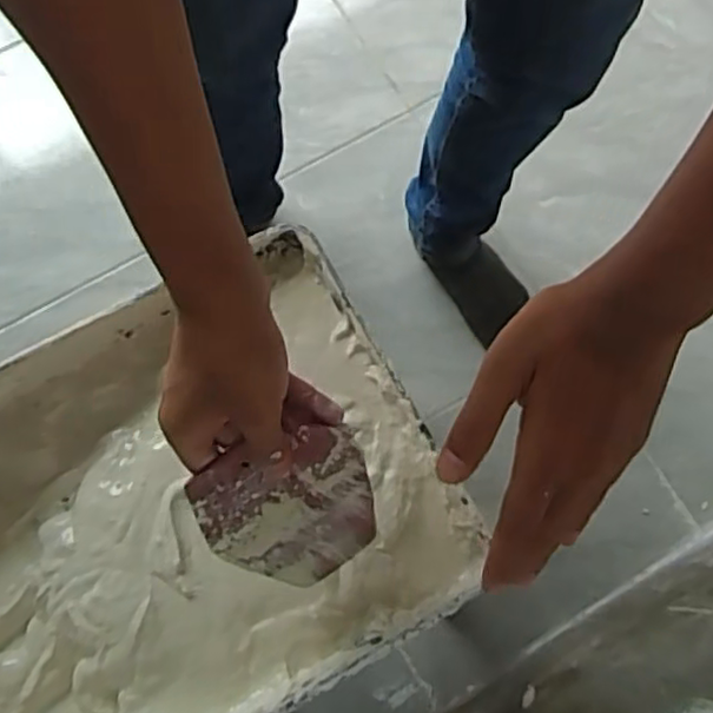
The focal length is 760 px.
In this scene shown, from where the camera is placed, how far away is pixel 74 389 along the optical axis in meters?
0.526

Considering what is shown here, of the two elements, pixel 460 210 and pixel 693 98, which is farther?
pixel 693 98

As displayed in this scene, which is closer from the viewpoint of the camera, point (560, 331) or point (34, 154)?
point (560, 331)

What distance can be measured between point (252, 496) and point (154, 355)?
0.152m

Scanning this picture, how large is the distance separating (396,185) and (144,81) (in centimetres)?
78.4

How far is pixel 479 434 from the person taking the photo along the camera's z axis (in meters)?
0.345

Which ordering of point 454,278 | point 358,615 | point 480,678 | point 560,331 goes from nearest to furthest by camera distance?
point 560,331 < point 358,615 < point 480,678 < point 454,278

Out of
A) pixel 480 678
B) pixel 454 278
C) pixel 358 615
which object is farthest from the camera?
pixel 454 278

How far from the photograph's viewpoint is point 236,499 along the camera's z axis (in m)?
0.429

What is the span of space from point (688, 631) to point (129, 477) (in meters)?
0.507

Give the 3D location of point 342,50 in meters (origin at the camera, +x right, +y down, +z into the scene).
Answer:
(-0.021, -0.445, 1.108)

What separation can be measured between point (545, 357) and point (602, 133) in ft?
2.804

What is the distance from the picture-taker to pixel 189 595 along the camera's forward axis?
18.93 inches

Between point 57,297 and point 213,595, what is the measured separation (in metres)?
0.660

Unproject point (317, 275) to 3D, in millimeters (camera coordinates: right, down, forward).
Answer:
(-27, -57, 533)

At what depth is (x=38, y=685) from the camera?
1.612ft

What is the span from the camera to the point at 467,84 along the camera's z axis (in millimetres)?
705

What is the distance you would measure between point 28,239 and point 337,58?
1.661 feet

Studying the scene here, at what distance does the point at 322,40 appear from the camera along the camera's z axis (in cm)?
110.3

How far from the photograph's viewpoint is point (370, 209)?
106.5cm

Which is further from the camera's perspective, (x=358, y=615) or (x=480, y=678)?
(x=480, y=678)

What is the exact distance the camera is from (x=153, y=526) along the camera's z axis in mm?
490

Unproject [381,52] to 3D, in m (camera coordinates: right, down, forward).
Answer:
(0.036, -0.447, 1.121)
